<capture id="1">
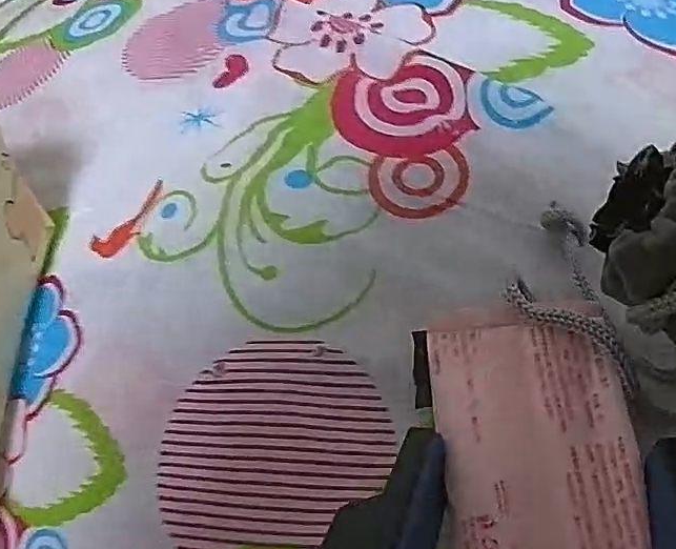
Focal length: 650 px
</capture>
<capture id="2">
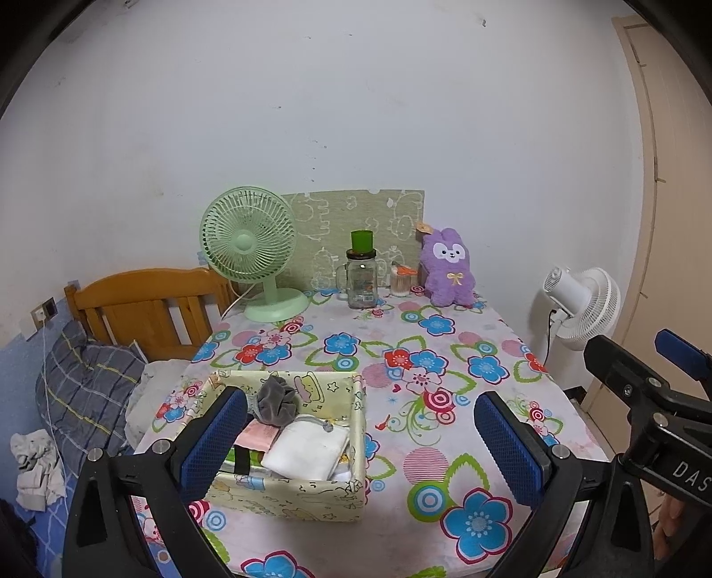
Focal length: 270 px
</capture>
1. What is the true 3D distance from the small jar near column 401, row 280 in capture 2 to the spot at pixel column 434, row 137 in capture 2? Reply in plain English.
Best guess: 419 millimetres.
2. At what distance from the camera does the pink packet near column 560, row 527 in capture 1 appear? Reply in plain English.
Depth: 106 millimetres.
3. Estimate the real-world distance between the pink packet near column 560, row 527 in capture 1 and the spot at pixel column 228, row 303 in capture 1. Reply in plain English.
About 103 millimetres.
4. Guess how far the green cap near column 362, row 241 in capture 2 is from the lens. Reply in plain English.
It's 626 millimetres away.
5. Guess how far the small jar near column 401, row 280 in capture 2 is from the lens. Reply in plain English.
Depth: 723 millimetres.
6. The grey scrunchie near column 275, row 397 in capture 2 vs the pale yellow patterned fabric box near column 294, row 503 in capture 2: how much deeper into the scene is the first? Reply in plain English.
The grey scrunchie near column 275, row 397 in capture 2 sits 83 millimetres further back.
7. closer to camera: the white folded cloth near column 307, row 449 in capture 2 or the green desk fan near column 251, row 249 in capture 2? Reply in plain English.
The white folded cloth is closest.
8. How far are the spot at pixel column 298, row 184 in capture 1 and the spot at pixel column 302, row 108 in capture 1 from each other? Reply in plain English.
They're about 37 millimetres apart.
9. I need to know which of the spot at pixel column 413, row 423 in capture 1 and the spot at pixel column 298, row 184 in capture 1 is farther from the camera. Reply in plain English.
The spot at pixel column 298, row 184 in capture 1 is more distant.
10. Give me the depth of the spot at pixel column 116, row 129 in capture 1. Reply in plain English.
It's about 229 millimetres away.
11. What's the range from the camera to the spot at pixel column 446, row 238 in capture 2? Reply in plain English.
Depth: 711 millimetres.
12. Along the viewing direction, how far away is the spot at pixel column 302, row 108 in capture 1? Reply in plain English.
I'd estimate 218 millimetres.
